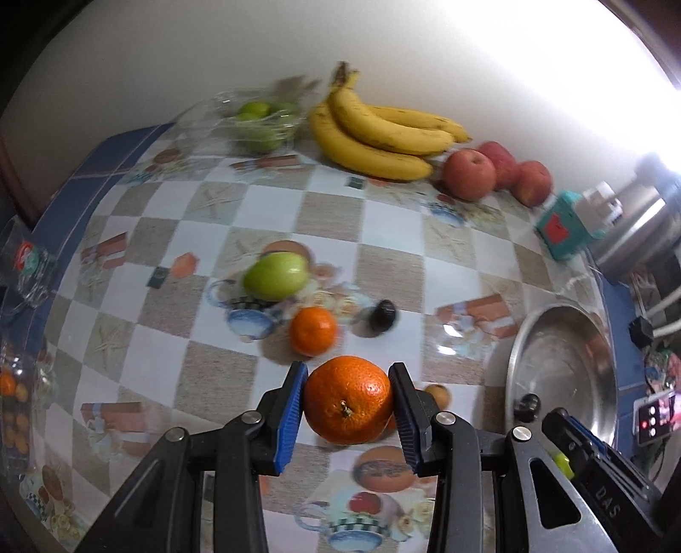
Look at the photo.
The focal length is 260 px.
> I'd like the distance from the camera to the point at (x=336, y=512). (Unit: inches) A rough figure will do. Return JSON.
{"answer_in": 6}
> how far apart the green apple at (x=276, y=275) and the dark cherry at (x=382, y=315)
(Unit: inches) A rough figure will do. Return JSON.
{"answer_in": 4}
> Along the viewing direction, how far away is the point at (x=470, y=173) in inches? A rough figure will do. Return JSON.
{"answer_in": 11}
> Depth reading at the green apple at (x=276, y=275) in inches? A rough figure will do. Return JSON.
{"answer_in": 8}
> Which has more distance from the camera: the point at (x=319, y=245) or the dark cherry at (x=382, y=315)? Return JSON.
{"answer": "point at (x=319, y=245)"}
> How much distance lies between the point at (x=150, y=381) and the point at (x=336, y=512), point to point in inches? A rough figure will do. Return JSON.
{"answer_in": 7}
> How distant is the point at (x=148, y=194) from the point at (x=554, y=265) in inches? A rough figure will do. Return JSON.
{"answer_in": 23}
